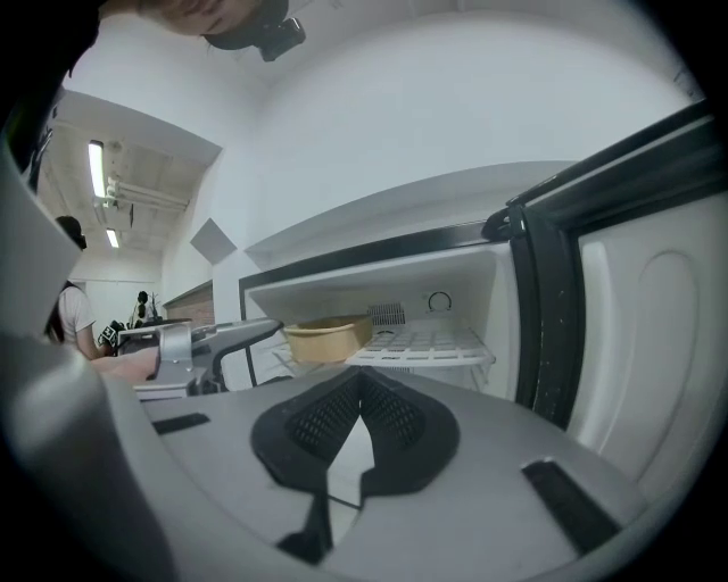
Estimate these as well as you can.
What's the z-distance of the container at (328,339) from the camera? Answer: 21.7 cm
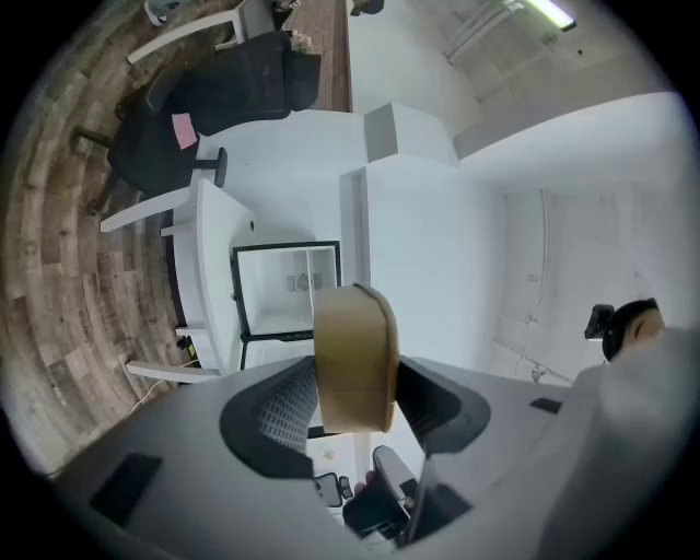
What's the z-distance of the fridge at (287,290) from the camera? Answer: 89.3 cm
